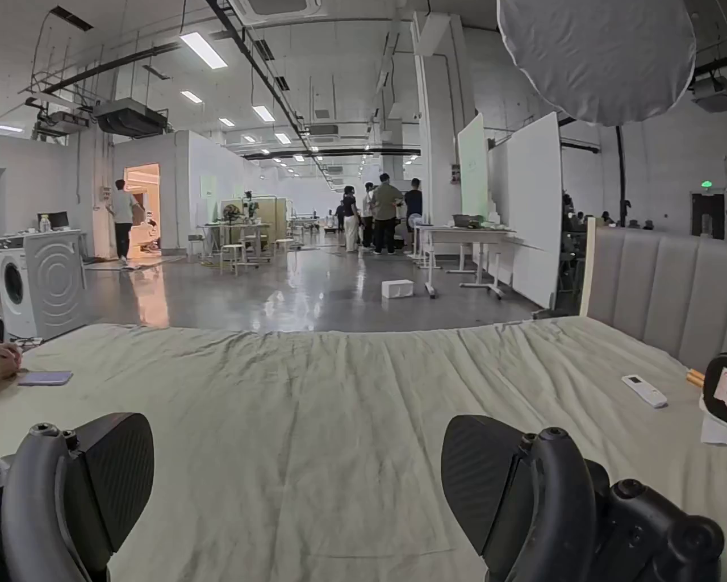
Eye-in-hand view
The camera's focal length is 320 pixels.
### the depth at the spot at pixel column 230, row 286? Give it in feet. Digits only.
13.5

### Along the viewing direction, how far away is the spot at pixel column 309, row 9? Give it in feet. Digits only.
8.7

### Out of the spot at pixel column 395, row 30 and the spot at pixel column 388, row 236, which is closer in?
spot at pixel column 395, row 30

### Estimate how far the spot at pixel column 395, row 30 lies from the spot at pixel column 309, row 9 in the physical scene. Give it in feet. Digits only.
9.4

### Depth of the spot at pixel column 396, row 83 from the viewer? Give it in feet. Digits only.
21.1

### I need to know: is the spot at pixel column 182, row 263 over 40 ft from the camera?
No.

